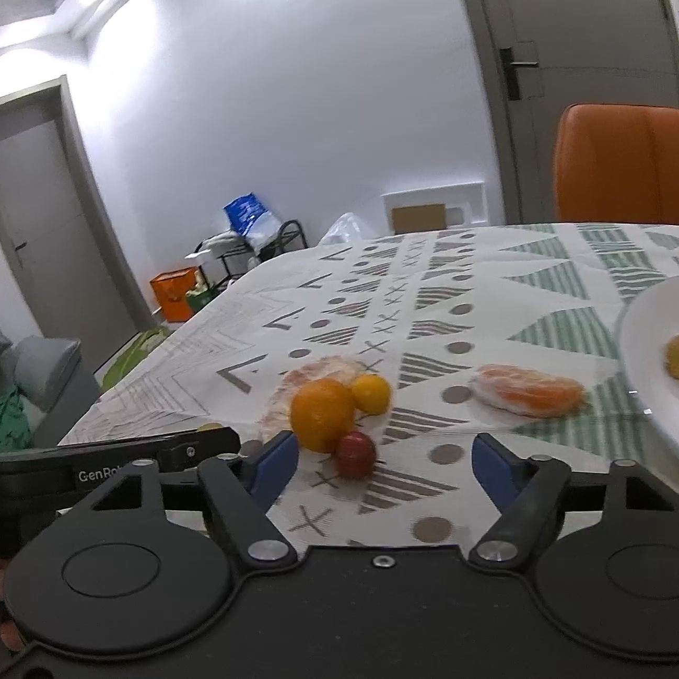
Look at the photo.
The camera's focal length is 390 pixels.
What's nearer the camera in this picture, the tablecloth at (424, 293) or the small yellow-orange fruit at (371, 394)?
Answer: The small yellow-orange fruit is closer to the camera.
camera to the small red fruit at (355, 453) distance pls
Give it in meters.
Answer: The camera is 0.194 meters from the small red fruit at (355, 453).
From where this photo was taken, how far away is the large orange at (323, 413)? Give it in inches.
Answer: Estimated at 8.2 inches.
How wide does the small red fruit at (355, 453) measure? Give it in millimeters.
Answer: roughly 23 millimeters
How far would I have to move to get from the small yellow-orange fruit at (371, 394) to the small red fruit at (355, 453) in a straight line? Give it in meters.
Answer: Just about 0.046 meters.
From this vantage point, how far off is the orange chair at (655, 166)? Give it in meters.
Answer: Close to 0.548 meters.
